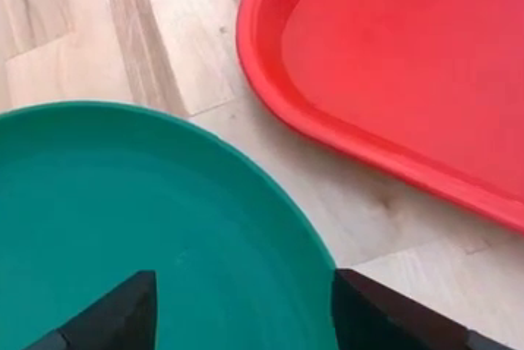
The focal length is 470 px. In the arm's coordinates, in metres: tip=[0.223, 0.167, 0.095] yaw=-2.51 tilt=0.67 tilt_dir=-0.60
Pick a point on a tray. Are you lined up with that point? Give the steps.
Tray: at (455, 57)
Spot straight below the gripper: (278, 308)
Gap right in the image ≈ 0.084 m
Gap up in the image ≈ 0.115 m
Image right, in the arm's axes = (cos(yaw), sin(yaw)) = (cos(-2.51), sin(-2.51)) = (-0.807, -0.590)
Image up, in the arm's axes = (-sin(yaw), cos(yaw)) = (0.590, -0.807)
Move = gap right * image right + gap up * image up = 0.084 * (-0.807, -0.590) + 0.115 * (0.590, -0.807) = (0.000, -0.142) m
New position = tip + move = (0.223, 0.167) + (0.000, -0.142) = (0.223, 0.025) m
Distance to move = sqrt(0.000^2 + (-0.142)^2) = 0.142 m
Lined up (within 0.02 m)? 0.142 >= 0.02, so no
